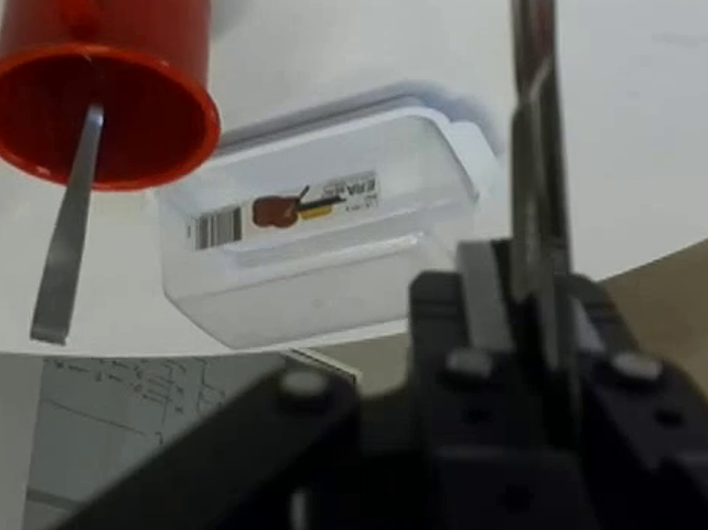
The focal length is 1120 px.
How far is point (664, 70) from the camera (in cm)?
50.2
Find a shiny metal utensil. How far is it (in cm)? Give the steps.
Pixel: (73, 213)
Endpoints: (46, 342), (98, 106)
Size in the image = √((98 − 46)² + (342 − 106)²) = 242 px
Physical size ≈ 9.7 cm
Depth = focal length × physical size / size in the image = 1120 × 9.7 / 242 = 44.9 cm
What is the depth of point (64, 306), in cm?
44.8
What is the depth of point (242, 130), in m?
0.541
